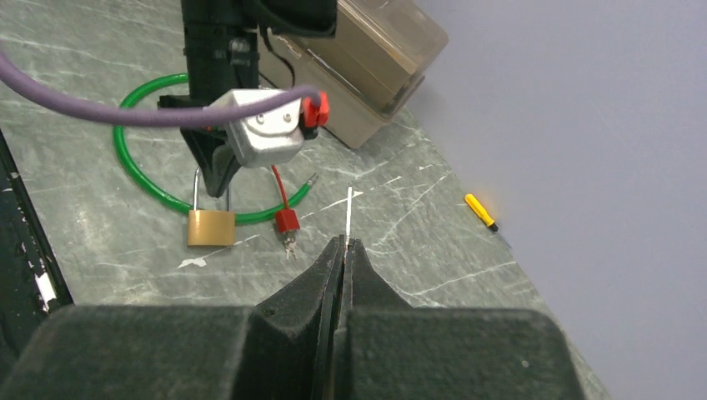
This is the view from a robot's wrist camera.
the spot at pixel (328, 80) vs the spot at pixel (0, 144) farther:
spot at pixel (328, 80)
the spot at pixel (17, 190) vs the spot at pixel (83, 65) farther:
spot at pixel (83, 65)
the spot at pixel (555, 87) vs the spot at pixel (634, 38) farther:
spot at pixel (555, 87)
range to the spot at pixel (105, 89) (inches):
19.8
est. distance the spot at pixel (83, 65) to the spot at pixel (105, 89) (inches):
1.9
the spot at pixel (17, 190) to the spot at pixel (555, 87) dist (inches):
31.0
